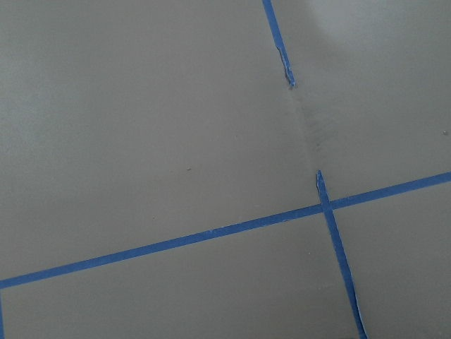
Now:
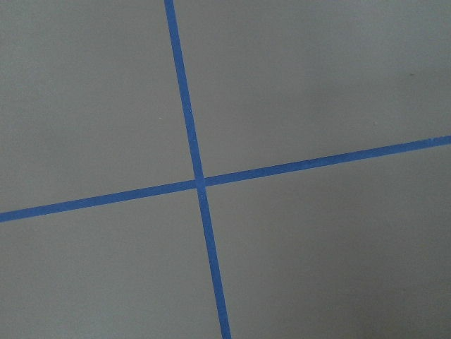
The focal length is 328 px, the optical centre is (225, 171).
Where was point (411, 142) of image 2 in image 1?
[191, 235]
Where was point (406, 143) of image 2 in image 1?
[185, 236]
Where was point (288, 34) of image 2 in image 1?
[77, 142]
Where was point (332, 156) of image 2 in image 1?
[115, 253]
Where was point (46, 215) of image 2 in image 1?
out of view
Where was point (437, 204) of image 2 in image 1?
[221, 298]
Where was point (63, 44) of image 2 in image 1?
out of view
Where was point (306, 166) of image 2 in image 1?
[91, 263]
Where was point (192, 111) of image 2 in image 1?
out of view
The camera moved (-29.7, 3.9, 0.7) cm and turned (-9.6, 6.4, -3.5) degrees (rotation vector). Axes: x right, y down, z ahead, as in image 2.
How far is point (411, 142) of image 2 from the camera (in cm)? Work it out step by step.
Same point in image 1: (191, 235)
Lens distortion: small
Corrected for the turn = (191, 235) rotated by (9.6, -6.4, 3.5) degrees = (152, 177)
Disparity in x = 152 - 411 = -259 px
Pixels from centre = 152 - 225 = -73 px
Depth = (focal length × move right - pixels from centre × move ahead) / disparity = (328 × (-29.7) - (-73) × 0.7) / (-259) = (-9741.6 - (-51.1)) / (-259) = -9690.5 / (-259) = 37.4 cm
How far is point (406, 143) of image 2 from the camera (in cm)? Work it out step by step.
Same point in image 1: (185, 236)
Lens distortion: small
Corrected for the turn = (185, 236) rotated by (9.6, -6.4, 3.5) degrees = (146, 177)
Disparity in x = 146 - 406 = -260 px
Pixels from centre = 146 - 225 = -79 px
Depth = (focal length × move right - pixels from centre × move ahead) / disparity = (328 × (-29.7) - (-79) × 0.7) / (-260) = (-9741.6 - (-55.3)) / (-260) = -9686.3 / (-260) = 37.3 cm
